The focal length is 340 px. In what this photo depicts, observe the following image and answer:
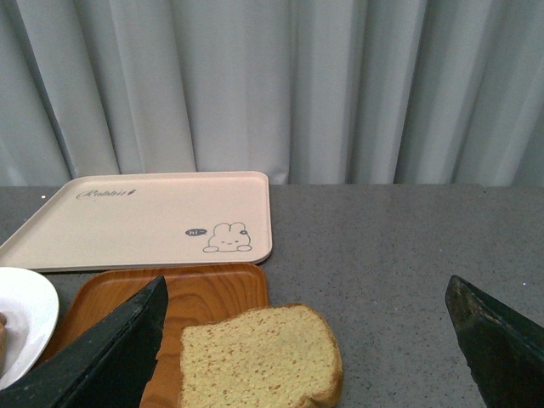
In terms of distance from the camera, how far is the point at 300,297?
400mm

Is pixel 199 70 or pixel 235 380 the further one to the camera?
pixel 199 70

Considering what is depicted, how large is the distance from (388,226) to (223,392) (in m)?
0.354

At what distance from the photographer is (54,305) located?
0.352 meters

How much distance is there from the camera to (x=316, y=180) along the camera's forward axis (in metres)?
0.668

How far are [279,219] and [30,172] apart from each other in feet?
1.597

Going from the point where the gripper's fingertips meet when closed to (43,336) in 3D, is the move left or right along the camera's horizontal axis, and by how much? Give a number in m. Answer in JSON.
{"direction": "left", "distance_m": 0.230}

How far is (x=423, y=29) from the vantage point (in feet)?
1.804

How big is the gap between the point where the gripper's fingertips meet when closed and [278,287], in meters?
0.322

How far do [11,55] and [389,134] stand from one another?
2.096ft

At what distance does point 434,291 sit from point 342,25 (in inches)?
15.97

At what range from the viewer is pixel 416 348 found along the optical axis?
1.113 feet

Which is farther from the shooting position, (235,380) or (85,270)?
(85,270)

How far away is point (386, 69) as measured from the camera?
0.567 m

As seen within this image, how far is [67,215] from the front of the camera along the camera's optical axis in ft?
1.812

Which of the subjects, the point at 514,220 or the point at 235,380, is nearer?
the point at 235,380

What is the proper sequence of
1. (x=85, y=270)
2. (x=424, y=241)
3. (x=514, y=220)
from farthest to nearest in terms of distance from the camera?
1. (x=514, y=220)
2. (x=424, y=241)
3. (x=85, y=270)

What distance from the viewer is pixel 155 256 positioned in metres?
0.466

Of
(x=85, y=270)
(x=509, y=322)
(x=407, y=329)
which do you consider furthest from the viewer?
(x=85, y=270)

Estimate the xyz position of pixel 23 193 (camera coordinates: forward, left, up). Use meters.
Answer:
(0.617, 0.459, 0.027)

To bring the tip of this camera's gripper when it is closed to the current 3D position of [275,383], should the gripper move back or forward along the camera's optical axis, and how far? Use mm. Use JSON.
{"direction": "forward", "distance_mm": 172}

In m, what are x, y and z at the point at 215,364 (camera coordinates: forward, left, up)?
(0.296, 0.050, -0.137)

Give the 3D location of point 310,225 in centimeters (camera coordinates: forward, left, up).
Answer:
(52.6, -5.8, -2.8)

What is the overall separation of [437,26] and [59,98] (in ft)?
2.052

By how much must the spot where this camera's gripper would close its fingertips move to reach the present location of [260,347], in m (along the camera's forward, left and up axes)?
(0.203, 0.019, -0.103)

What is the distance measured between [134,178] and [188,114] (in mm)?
164

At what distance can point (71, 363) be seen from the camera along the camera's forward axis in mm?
65
